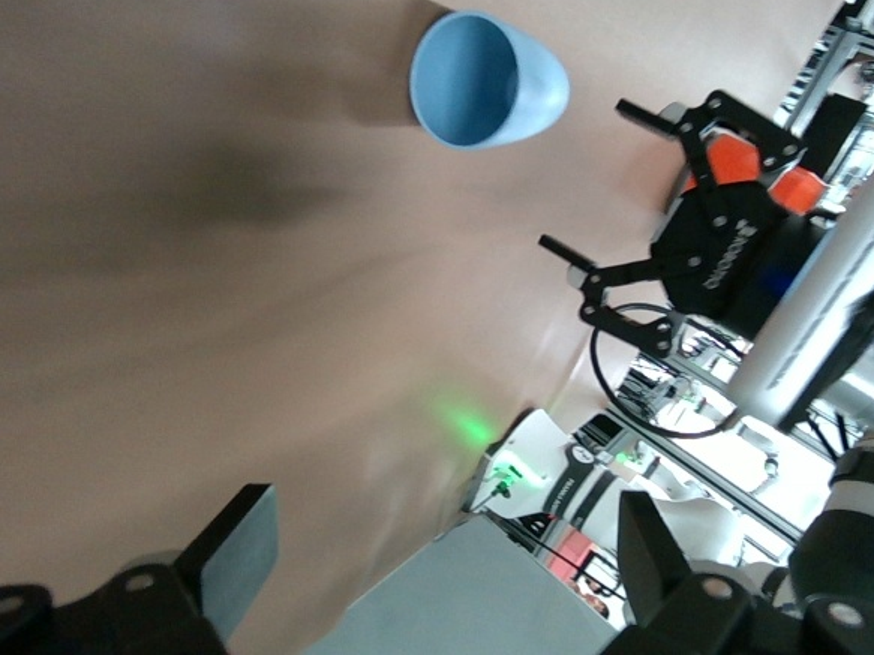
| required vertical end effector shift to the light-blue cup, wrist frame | Up by 19 centimeters. |
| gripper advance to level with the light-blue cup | 26 centimeters. |
